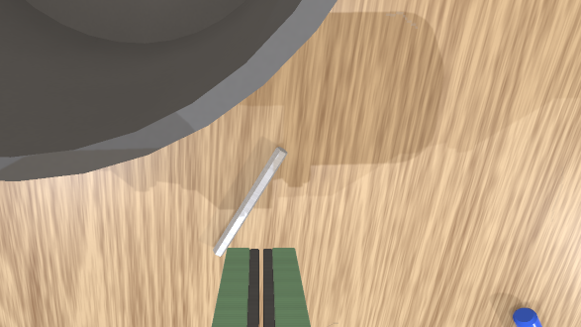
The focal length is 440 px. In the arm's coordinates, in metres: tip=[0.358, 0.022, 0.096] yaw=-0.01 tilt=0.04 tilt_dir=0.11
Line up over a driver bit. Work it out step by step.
Driver bit: at (249, 200)
Where the gripper would land: (257, 207)
Gap right in the picture ≈ -0.002 m
Gap up in the picture ≈ 0.005 m
Picture right, in the arm's axes = (cos(yaw), sin(yaw)) = (cos(-0.01), sin(-0.01)) = (1.000, -0.010)
Picture up, in the arm's axes = (-sin(yaw), cos(yaw)) = (0.010, 1.000)
Move = gap right × picture right + gap up × picture up = -0.002 × (1.000, -0.010) + 0.005 × (0.010, 1.000) = (-0.002, 0.005) m
Goal = tip + move = (0.358, 0.022) + (-0.002, 0.005) = (0.356, 0.027) m
Length of the move = √((-0.002)² + 0.005²) = 0.005 m
Lined up before moving (within 0.02 m)? 0.005 < 0.02, so yes
